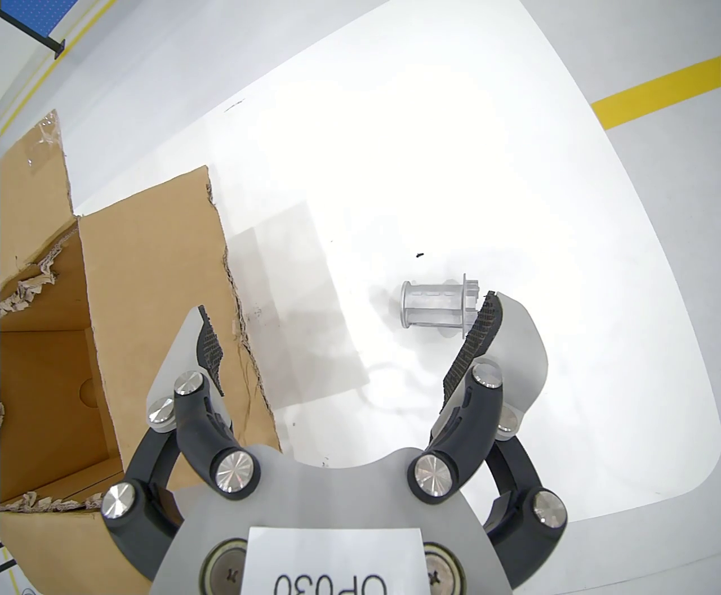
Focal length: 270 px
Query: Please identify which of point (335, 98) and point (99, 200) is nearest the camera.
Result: Point (335, 98) sits closer.
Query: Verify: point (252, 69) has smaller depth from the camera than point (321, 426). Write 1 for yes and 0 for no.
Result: 0
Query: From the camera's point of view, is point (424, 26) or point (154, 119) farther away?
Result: point (154, 119)
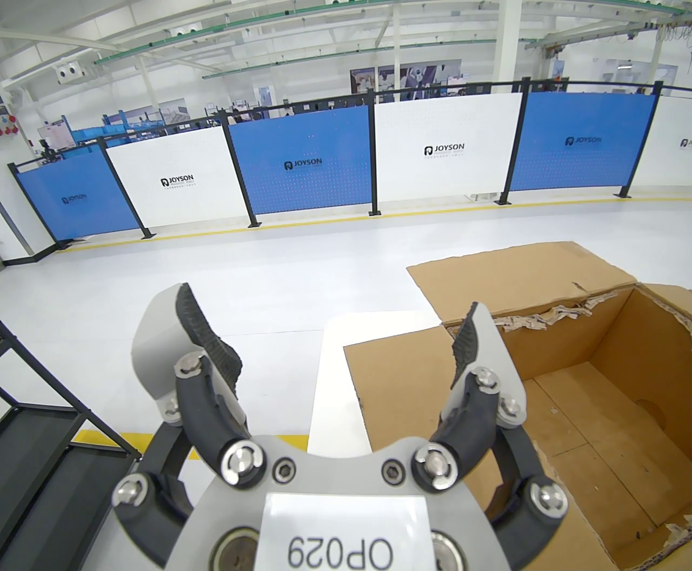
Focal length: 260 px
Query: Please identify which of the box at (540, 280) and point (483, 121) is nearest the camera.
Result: The box at (540, 280) sits closer.
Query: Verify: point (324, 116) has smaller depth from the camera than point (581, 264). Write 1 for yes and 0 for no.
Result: 0
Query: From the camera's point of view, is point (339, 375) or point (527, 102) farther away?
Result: point (527, 102)
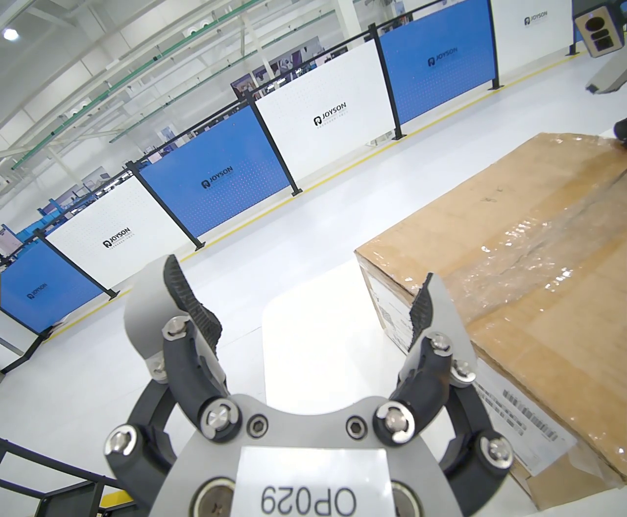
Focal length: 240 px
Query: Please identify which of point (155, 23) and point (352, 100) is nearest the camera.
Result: Point (352, 100) sits closer.
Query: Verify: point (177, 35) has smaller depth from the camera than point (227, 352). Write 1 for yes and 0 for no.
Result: 0
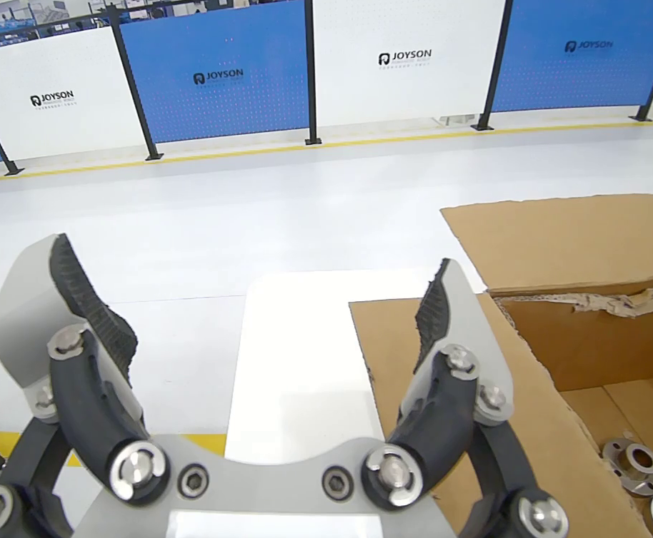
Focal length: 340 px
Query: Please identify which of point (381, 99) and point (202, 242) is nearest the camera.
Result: Point (202, 242) sits closer.
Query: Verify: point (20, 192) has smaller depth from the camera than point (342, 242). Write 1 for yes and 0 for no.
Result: 0
